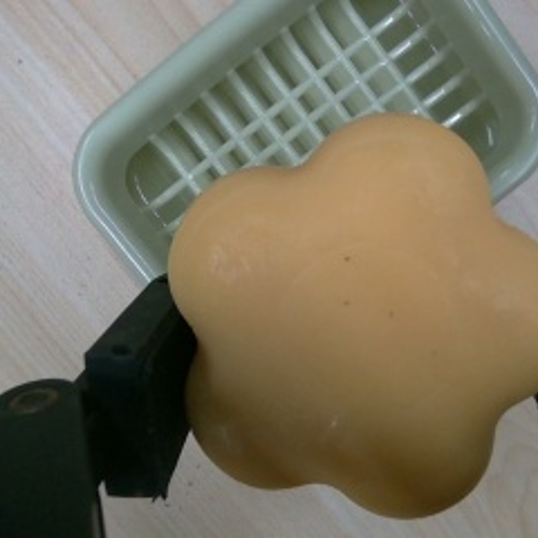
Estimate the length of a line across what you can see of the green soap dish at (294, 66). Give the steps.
Physical span ≈ 12.6 cm
Opposite edges: (76, 168), (525, 63)
Span in pixels = √((525 − 76)² + (168 − 63)²) = 461 px
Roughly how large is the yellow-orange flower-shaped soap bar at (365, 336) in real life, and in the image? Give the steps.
Physical span ≈ 5.9 cm
Opposite edges: (239, 173), (476, 480)
Span in pixels = √((476 − 239)² + (480 − 173)²) = 388 px
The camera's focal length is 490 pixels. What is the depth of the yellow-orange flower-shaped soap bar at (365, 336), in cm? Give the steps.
Distance = focal length × physical span / span in pixels = 490 × 5.9 / 388 = 7.5 cm
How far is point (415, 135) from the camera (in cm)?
7.0
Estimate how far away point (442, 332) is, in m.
0.068
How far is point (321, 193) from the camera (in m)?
0.070
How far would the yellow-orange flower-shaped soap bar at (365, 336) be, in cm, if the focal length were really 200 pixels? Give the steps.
Distance = focal length × physical span / span in pixels = 200 × 5.9 / 388 = 3.0 cm
